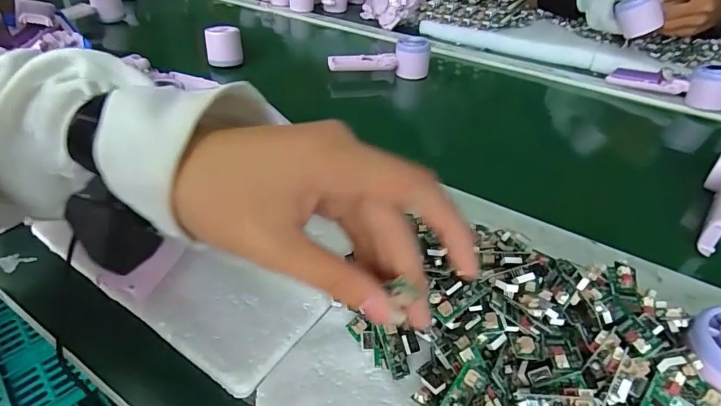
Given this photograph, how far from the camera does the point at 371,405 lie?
27.2 cm

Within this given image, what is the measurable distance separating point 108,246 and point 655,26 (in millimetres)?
765

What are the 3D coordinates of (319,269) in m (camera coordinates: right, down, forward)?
(-0.019, 0.030, 0.198)

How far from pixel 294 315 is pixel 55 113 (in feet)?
0.64

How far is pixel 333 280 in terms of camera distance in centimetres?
19.9

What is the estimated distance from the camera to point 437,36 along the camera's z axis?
2.783 feet

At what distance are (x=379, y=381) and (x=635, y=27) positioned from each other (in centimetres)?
67.3

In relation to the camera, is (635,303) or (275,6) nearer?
(635,303)

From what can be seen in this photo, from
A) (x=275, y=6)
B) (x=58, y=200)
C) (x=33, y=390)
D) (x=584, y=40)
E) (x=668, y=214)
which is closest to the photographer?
(x=58, y=200)

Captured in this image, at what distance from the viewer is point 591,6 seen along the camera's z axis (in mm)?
783

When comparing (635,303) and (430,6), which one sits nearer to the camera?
(635,303)

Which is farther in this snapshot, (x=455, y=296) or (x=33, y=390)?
(x=33, y=390)

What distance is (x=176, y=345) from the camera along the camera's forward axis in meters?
0.30

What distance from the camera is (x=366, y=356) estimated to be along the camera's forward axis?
0.30 meters

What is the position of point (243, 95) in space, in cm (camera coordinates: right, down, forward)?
(-6.1, -5.6, 22.6)

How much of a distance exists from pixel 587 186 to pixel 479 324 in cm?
107.1

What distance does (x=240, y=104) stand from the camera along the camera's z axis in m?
0.23

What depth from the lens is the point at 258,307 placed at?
32.7 centimetres

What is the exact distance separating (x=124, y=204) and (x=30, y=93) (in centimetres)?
9.7

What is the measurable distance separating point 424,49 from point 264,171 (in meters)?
0.57

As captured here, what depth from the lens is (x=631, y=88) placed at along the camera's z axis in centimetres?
68.7

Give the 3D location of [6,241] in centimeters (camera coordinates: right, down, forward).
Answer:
(-30.7, 3.4, 37.6)

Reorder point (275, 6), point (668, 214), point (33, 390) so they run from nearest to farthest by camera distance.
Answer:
1. point (33, 390)
2. point (275, 6)
3. point (668, 214)
